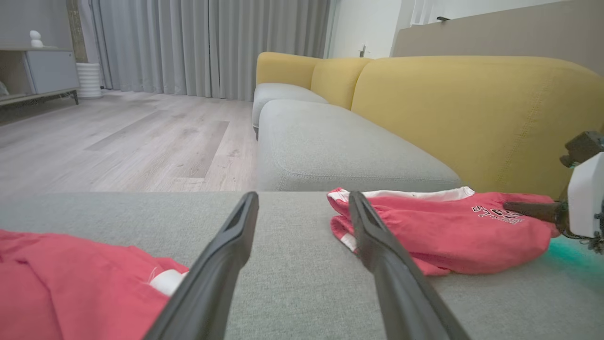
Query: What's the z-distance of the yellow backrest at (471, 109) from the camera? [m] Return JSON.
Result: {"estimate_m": 0.689}
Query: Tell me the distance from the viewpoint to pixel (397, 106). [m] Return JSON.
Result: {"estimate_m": 1.056}
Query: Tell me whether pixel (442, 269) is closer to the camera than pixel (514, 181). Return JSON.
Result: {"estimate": true}
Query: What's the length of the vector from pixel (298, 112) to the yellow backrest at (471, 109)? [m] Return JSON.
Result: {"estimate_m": 0.645}
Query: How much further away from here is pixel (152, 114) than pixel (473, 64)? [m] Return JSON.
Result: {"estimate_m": 1.335}
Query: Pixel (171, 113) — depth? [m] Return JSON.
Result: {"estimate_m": 2.170}
